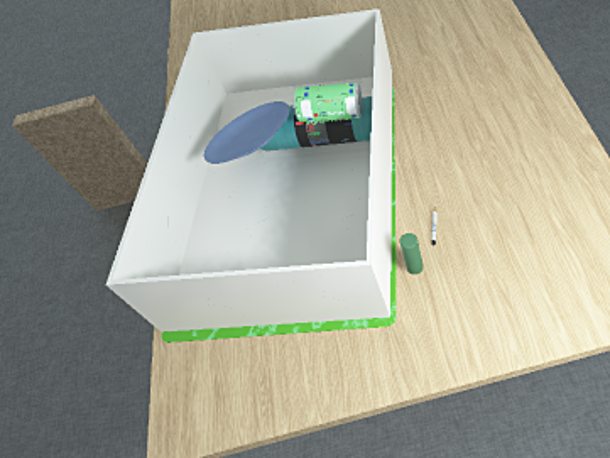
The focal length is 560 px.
At what distance from the camera does the can located at (328,102) appear?
Answer: ~1.036 m.
Let me know the depth of the plate located at (247,132).
Answer: ~1.126 m.
How far into the scene is the surface at (338,269), counting from the camera?
Answer: ~0.805 m.
